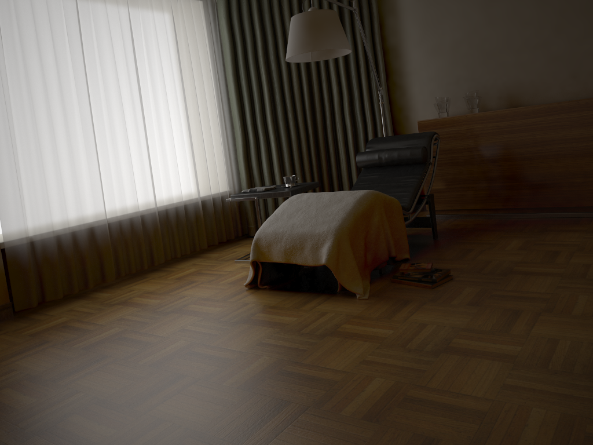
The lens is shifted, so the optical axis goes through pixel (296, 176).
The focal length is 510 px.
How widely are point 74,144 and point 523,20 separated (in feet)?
12.3

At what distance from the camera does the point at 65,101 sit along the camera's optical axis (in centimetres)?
349

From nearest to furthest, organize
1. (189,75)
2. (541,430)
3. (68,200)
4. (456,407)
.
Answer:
(541,430) < (456,407) < (68,200) < (189,75)

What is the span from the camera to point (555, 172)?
3985mm

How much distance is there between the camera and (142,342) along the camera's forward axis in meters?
2.48

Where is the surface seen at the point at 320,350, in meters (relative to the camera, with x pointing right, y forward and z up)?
(0.10, 2.12, -0.72)

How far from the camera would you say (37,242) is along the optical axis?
328cm

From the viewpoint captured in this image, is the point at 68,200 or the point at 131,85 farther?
the point at 131,85

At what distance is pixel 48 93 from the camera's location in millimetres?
3399

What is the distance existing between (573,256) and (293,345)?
180 centimetres

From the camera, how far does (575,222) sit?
3.78 meters

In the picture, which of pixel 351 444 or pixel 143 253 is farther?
pixel 143 253

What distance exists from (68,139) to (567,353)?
10.2ft

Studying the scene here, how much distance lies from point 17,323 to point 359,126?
325cm

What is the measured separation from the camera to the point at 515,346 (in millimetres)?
1934

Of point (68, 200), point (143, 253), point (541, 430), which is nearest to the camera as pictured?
point (541, 430)

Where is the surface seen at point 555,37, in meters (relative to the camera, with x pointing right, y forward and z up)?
(2.15, 4.25, 1.15)

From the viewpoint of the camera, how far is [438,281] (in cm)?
275

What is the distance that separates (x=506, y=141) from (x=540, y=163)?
1.01ft

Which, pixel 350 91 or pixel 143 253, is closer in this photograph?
pixel 143 253

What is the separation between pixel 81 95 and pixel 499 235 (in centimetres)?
313

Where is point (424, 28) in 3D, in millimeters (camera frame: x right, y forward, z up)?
(1216, 4872, 1407)

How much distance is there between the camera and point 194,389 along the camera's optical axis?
1922mm
